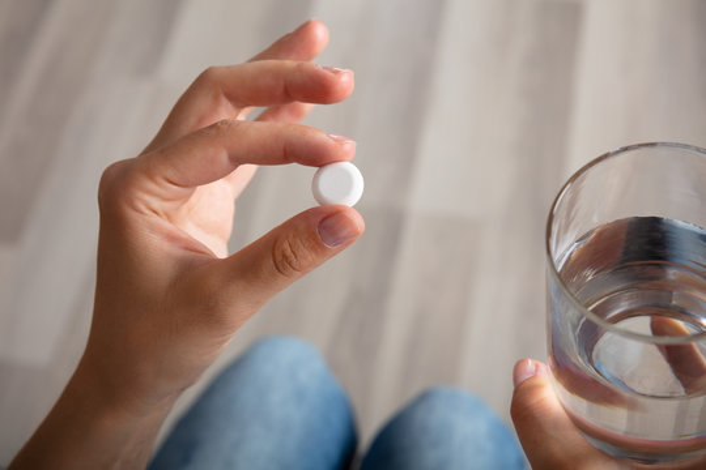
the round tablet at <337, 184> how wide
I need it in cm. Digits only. 1.6
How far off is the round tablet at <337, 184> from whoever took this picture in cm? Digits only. 33.3
